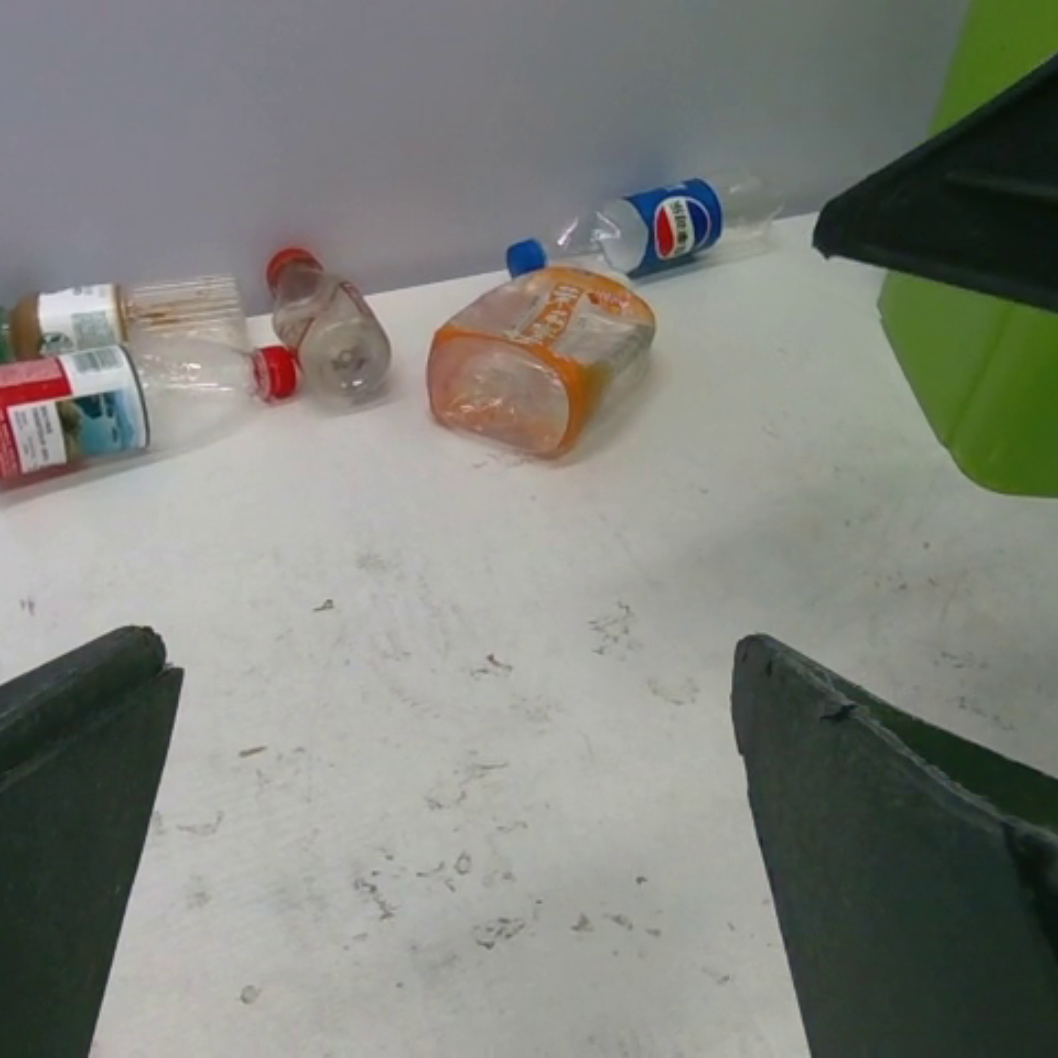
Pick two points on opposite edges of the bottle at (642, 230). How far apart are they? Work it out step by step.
Physical size ≈ 6.0 cm
Edge pixels: (632, 194), (654, 272)
Size in the image = √((654 - 632)² + (272 - 194)²) = 81 px
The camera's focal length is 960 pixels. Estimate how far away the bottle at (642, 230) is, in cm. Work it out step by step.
Distance from the camera = focal length · physical size / size in the image = 960 · 6.0 / 81 = 71.1 cm
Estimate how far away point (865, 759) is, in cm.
9.6
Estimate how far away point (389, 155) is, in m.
0.66
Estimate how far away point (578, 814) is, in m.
0.43
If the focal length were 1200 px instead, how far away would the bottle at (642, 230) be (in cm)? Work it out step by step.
Distance from the camera = focal length · physical size / size in the image = 1200 · 6.0 / 81 = 88.9 cm
